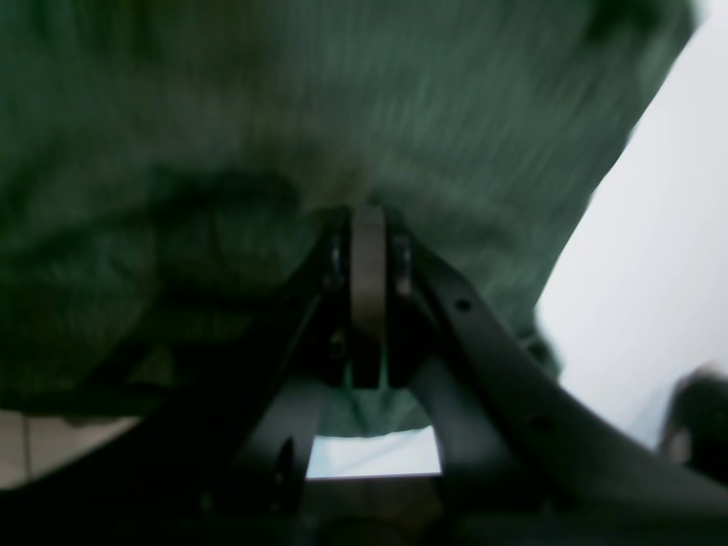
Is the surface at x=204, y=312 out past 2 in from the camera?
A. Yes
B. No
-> A.
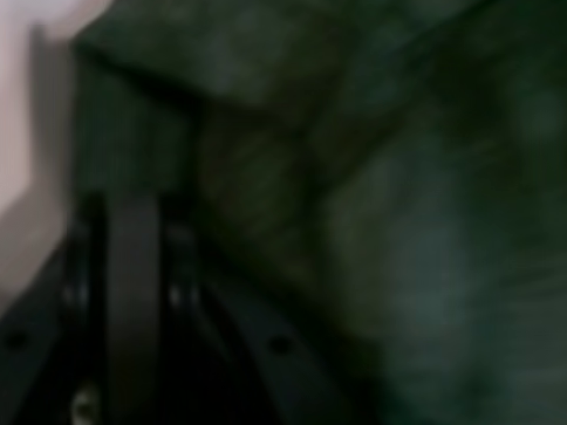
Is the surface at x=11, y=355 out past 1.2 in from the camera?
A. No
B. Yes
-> B.
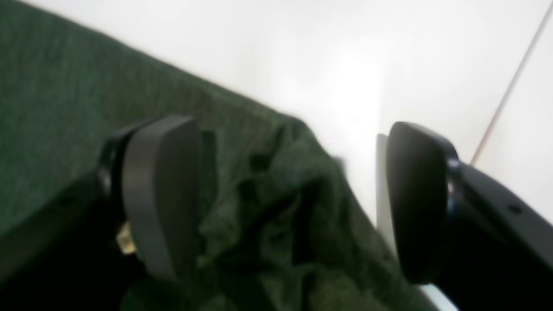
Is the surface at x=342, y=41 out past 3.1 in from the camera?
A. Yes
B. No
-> A.
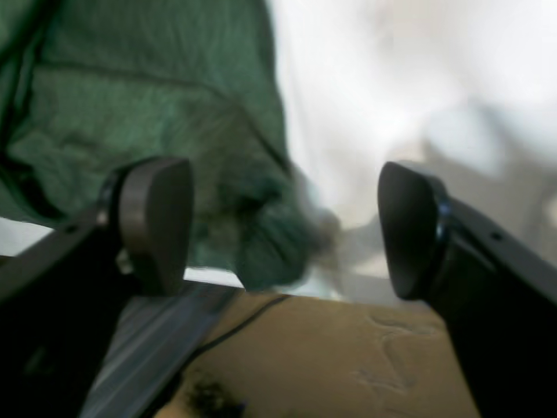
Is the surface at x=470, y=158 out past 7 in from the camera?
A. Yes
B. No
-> B.
